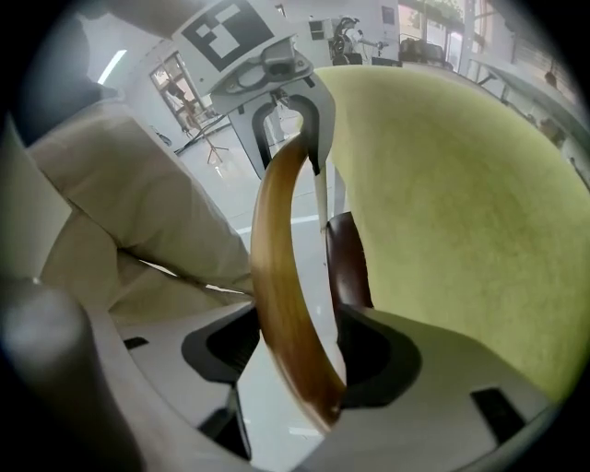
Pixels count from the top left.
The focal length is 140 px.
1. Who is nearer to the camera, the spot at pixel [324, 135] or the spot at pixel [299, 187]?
spot at pixel [324, 135]
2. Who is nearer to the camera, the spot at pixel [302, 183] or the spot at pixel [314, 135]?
spot at pixel [314, 135]
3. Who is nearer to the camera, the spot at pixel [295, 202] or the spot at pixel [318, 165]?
spot at pixel [318, 165]
